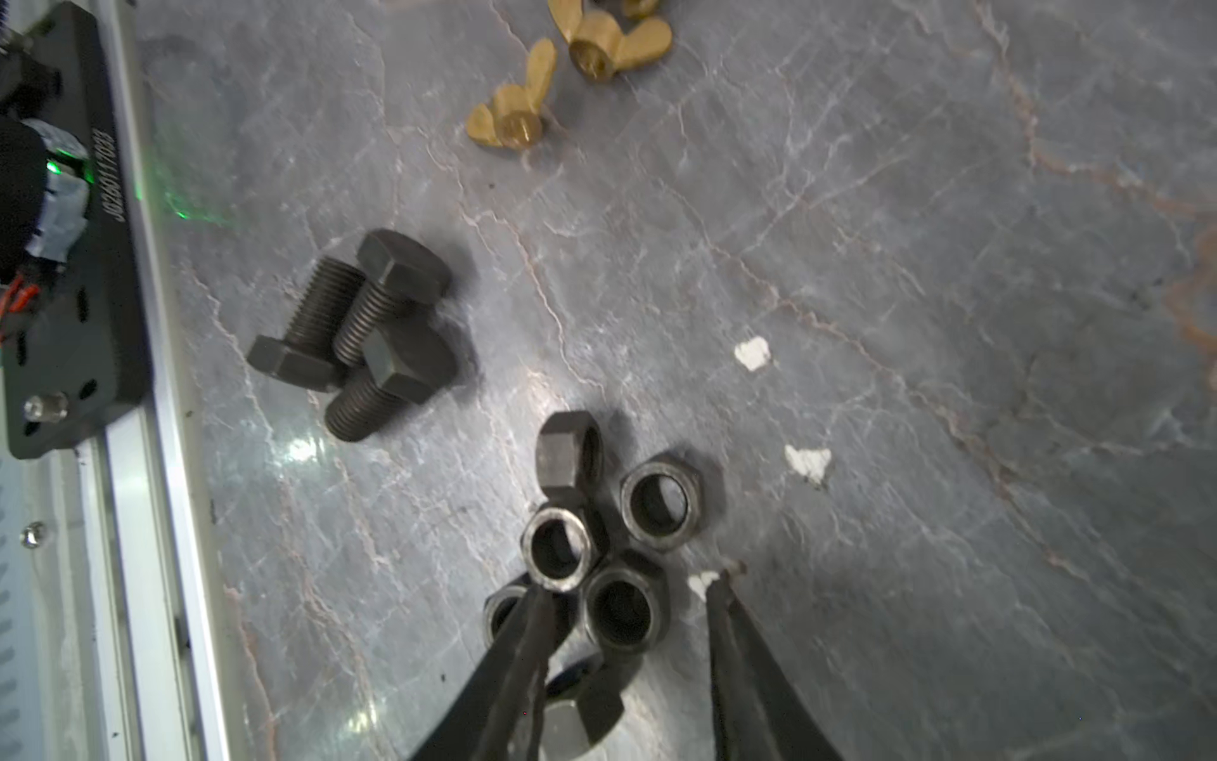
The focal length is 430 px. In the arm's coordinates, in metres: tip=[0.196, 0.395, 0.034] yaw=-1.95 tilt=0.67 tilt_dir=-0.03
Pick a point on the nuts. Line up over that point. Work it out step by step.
Nuts: at (596, 546)
Where the gripper would land: (631, 597)
Gap right in the image ≈ -0.009 m
Gap up in the image ≈ 0.010 m
Image right, in the arm's axes = (cos(yaw), sin(yaw)) = (cos(-1.95), sin(-1.95)) = (-0.370, -0.929)
Image up, in the arm's axes = (-sin(yaw), cos(yaw)) = (0.929, -0.370)
Move = gap right × image right + gap up × image up = -0.009 × (-0.370, -0.929) + 0.010 × (0.929, -0.370) = (0.013, 0.005) m
New position = tip + move = (0.196, 0.395) + (0.013, 0.005) = (0.209, 0.400) m
Length of the move = √(0.013² + 0.005²) = 0.014 m
Lined up to begin with (within 0.02 m)? 0.014 < 0.02, so yes
